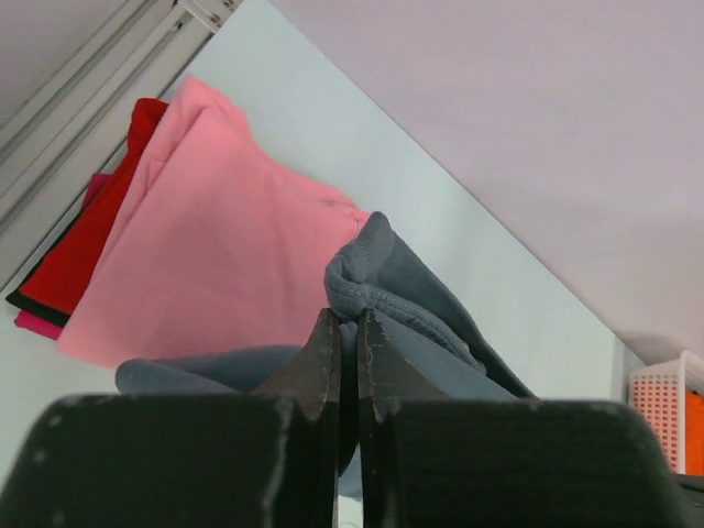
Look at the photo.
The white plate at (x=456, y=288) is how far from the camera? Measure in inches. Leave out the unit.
Not in frame.
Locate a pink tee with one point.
(x=209, y=253)
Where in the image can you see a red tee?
(x=77, y=248)
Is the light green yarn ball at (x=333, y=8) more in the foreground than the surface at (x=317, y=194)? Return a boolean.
Not in the image.
